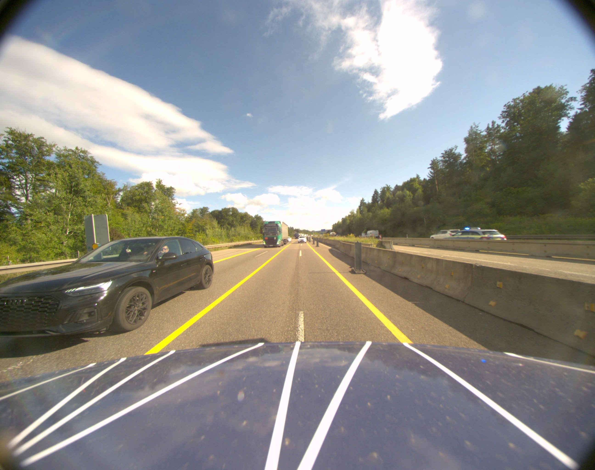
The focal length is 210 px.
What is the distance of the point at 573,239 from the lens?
20502mm

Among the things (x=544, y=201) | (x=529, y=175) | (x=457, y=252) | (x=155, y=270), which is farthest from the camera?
(x=529, y=175)

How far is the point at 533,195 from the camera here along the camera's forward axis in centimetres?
3496

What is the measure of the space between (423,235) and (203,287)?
1942 inches

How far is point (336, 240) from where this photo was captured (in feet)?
100

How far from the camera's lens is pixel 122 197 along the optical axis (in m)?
75.1

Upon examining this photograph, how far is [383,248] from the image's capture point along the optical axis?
16458 mm

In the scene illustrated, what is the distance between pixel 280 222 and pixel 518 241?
2384 cm

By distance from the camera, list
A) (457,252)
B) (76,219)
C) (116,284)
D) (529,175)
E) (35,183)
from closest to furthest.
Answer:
(116,284) < (457,252) < (76,219) < (35,183) < (529,175)

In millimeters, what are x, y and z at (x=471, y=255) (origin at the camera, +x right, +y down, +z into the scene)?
(10340, 1093, 12527)

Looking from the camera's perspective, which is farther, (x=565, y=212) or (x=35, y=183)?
(x=35, y=183)

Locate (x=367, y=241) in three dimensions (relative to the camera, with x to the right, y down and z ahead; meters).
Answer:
(5.83, 0.35, 17.74)

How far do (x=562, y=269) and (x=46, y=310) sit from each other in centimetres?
1368

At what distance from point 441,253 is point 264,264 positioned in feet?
38.3

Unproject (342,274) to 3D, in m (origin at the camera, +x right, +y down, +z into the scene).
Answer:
(1.82, 1.55, 8.67)

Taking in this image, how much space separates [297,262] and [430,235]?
4049 centimetres

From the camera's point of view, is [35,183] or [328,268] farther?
[35,183]

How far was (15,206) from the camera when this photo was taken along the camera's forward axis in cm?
4181

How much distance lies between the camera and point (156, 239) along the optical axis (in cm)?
3351

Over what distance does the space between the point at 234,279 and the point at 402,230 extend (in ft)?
185

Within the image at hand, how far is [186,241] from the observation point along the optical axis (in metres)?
41.8

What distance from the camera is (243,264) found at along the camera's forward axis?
1314 cm

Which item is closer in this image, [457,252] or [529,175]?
[457,252]
